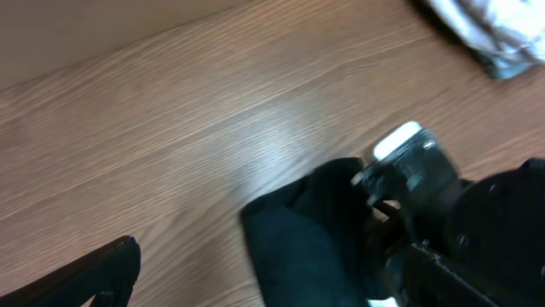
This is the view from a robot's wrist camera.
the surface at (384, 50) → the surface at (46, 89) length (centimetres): 50.6
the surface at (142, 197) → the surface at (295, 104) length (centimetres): 25.3
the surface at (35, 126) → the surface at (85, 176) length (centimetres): 9.9
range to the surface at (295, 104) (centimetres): 41.5
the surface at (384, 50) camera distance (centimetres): 44.3
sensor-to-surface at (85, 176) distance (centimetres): 37.0
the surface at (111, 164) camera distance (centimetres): 37.6
